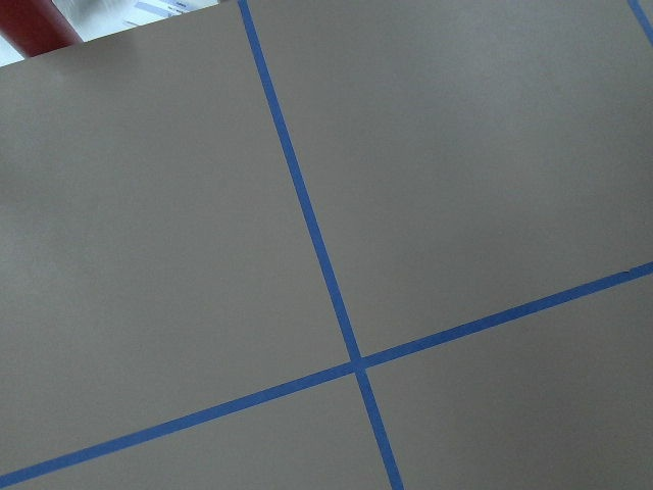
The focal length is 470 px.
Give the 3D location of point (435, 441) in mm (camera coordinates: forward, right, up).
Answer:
(412, 94, -169)

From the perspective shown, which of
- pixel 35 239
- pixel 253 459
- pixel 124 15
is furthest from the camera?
pixel 124 15

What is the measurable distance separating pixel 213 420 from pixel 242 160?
24.1cm

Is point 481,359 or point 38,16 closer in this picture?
point 481,359

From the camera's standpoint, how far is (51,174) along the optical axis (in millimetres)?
461

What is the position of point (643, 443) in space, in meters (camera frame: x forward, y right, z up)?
(0.411, 0.277, -0.172)

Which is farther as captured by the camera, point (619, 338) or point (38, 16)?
point (38, 16)

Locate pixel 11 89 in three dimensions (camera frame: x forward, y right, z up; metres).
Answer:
(0.479, -0.320, 0.161)

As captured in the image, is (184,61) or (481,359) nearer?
(481,359)

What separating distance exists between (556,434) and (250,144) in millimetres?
386

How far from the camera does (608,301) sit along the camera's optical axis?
1.424ft

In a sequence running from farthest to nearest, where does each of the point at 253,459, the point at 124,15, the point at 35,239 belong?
the point at 124,15 → the point at 35,239 → the point at 253,459

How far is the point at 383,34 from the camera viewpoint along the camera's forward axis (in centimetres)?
48.8

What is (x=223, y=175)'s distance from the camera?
46.0cm

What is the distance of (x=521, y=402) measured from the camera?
0.418m

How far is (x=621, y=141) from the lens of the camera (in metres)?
0.463

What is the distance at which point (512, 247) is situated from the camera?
44.4 centimetres

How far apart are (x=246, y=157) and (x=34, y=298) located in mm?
237

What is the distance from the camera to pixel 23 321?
1.423 feet

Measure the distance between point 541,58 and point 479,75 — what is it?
0.067m

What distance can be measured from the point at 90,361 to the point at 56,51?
0.319 metres

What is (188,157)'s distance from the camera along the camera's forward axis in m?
0.464

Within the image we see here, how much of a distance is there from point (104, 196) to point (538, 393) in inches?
17.36
